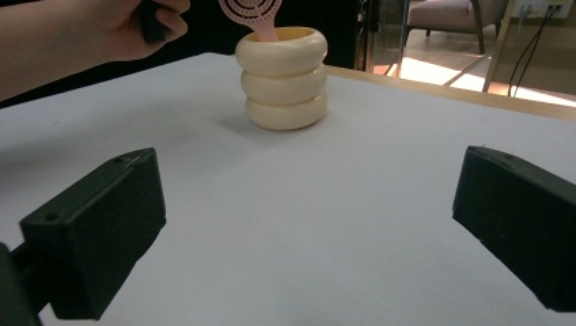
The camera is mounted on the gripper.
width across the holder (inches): 3.8
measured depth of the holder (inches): 12.4
